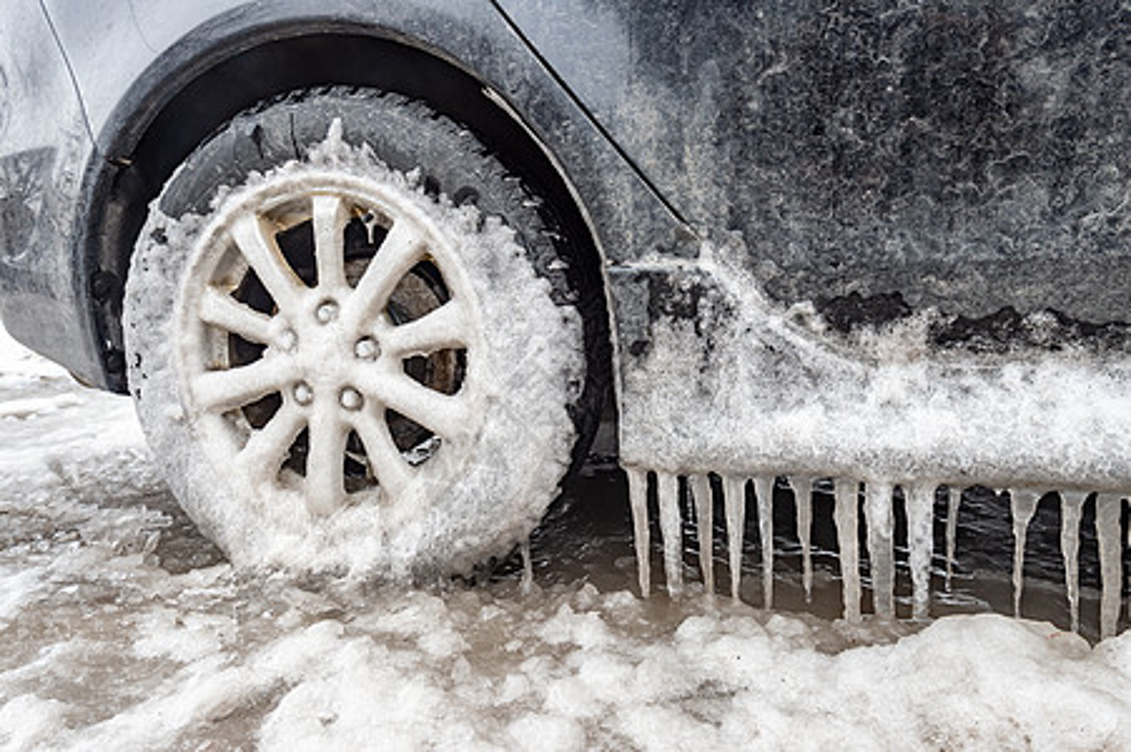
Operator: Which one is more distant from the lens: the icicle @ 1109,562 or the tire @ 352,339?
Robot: the tire
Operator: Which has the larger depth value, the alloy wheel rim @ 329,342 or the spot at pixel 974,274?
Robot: the alloy wheel rim @ 329,342
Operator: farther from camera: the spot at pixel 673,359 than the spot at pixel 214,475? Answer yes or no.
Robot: no
